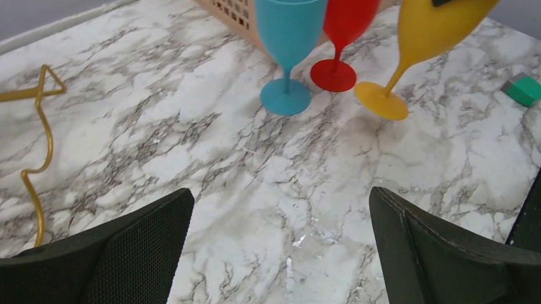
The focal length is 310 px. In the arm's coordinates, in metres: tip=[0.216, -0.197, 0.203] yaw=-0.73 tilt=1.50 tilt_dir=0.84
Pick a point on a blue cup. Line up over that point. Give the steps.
Blue cup: pixel (300, 23)
Where the gripper would land: (275, 289)
Error right in the picture ~ 0.016 m
Error up in the picture ~ 0.226 m
Picture right, in the arm's axes = (cos(yaw), sin(yaw)) = (cos(-0.73), sin(-0.73)) = (0.745, -0.667)
Picture up, in the arm's axes = (-sin(yaw), cos(yaw)) = (0.667, 0.745)
Move = error right * picture right + error up * picture up = 0.016 * (0.745, -0.667) + 0.226 * (0.667, 0.745) = (0.163, 0.158) m
Target = tip + move = (0.216, -0.197) + (0.163, 0.158) = (0.379, -0.039) m
Distance to move = sqrt(0.163**2 + 0.158**2) = 0.227 m
Lined up already (within 0.02 m)? 0.227 >= 0.02, so no
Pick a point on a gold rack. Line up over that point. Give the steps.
Gold rack: pixel (33, 92)
Where the gripper would land: (275, 289)
Error right in the picture ~ -0.299 m
Error up in the picture ~ 0.208 m
Picture right, in the arm's axes = (cos(yaw), sin(yaw)) = (cos(-0.73), sin(-0.73)) = (0.745, -0.667)
Picture up, in the arm's axes = (-sin(yaw), cos(yaw)) = (0.667, 0.745)
Move = error right * picture right + error up * picture up = -0.299 * (0.745, -0.667) + 0.208 * (0.667, 0.745) = (-0.084, 0.354) m
Target = tip + move = (0.216, -0.197) + (-0.084, 0.354) = (0.132, 0.157) m
Distance to move = sqrt((-0.084)**2 + 0.354**2) = 0.364 m
Lined up already (within 0.02 m)? 0.364 >= 0.02, so no
